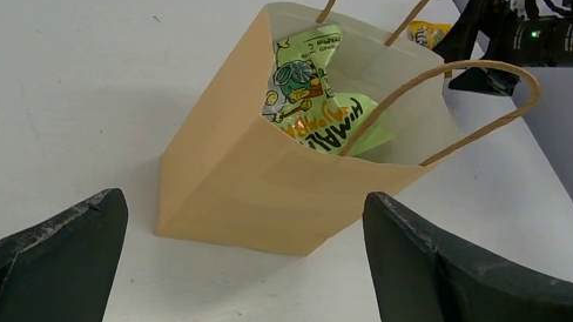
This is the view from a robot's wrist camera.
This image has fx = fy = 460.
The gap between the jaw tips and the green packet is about 0.17 meters.
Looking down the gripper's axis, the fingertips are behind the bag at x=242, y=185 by 0.09 meters.
